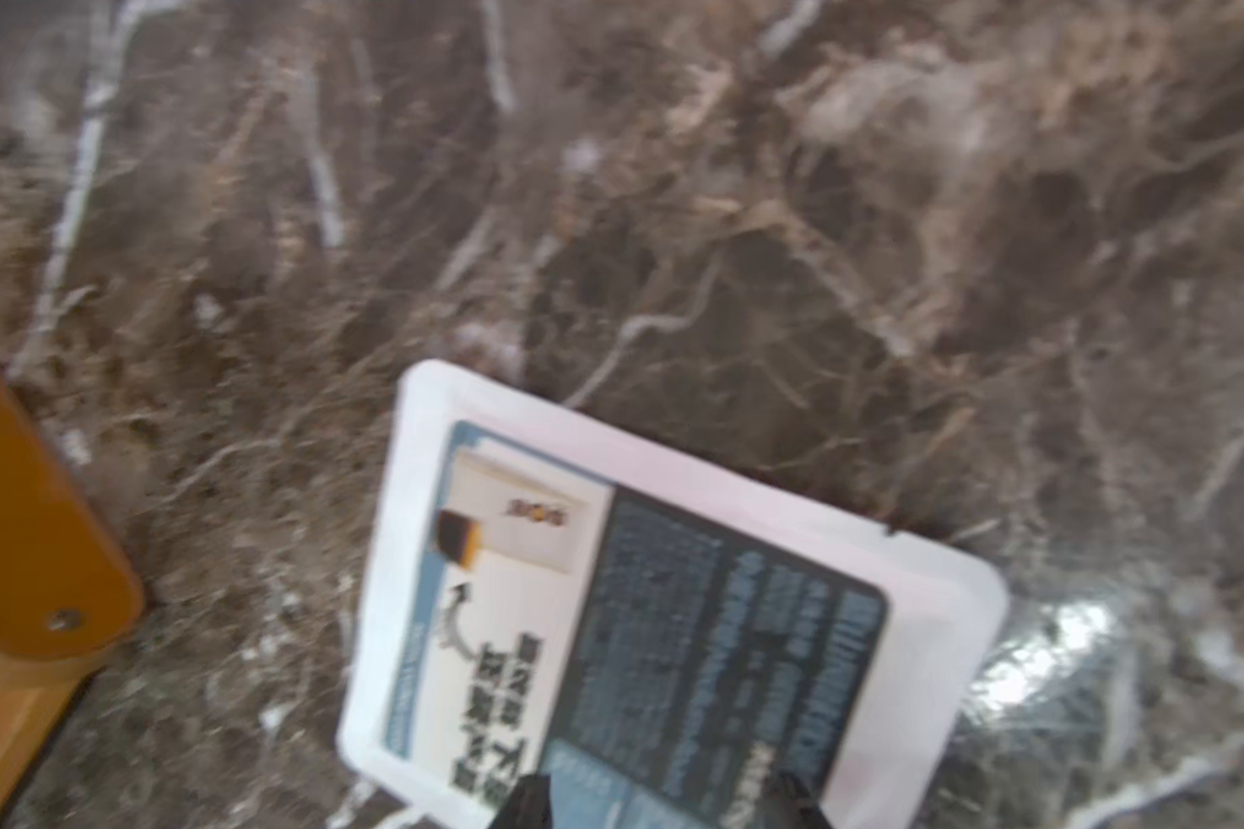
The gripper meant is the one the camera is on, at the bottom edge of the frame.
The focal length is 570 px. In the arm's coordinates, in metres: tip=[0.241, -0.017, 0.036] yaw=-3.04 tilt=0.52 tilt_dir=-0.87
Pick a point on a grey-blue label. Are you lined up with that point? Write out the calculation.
Grey-blue label: pixel (638, 609)
Spot straight below the gripper: (685, 753)
Offset right in the picture: about -0.009 m
Offset up in the picture: about 0.026 m
Picture right, in the arm's axes = (cos(yaw), sin(yaw)) = (cos(-3.04), sin(-3.04)) = (-0.995, -0.101)
Picture up, in the arm's axes = (-sin(yaw), cos(yaw)) = (0.101, -0.995)
Move = offset right * picture right + offset up * picture up = -0.009 * (-0.995, -0.101) + 0.026 * (0.101, -0.995) = (0.012, -0.025) m
Target = tip + move = (0.241, -0.017) + (0.012, -0.025) = (0.253, -0.042) m
Distance to move = sqrt(0.012^2 + (-0.025)^2) = 0.028 m
Lined up (within 0.02 m)? 0.028 >= 0.02, so no
